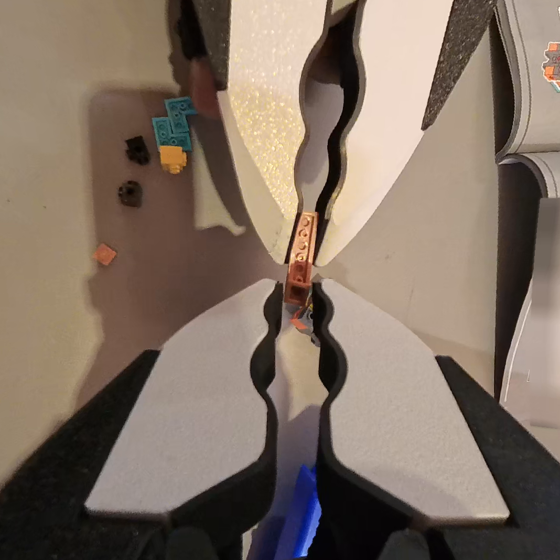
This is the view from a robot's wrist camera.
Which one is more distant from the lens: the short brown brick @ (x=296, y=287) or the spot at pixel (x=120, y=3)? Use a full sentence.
Between the short brown brick @ (x=296, y=287) and the spot at pixel (x=120, y=3), the more distant from the lens is the spot at pixel (x=120, y=3).
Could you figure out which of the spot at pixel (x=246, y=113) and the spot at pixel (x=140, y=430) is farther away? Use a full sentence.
Comparing the spot at pixel (x=246, y=113) with the spot at pixel (x=140, y=430), the object at greater depth is the spot at pixel (x=246, y=113).
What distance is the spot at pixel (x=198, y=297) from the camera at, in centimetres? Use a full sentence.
The scene depth at the spot at pixel (x=198, y=297) is 22.5 cm.
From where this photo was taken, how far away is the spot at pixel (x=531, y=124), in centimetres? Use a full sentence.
The scene depth at the spot at pixel (x=531, y=124) is 24.1 cm.
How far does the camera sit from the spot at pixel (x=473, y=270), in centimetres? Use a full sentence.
The camera is separated from the spot at pixel (x=473, y=270) by 26.0 cm.
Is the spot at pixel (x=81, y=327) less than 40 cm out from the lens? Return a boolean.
true
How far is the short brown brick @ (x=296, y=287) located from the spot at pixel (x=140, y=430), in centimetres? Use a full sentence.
Between the short brown brick @ (x=296, y=287) and the spot at pixel (x=140, y=430), the distance is 8.2 cm.
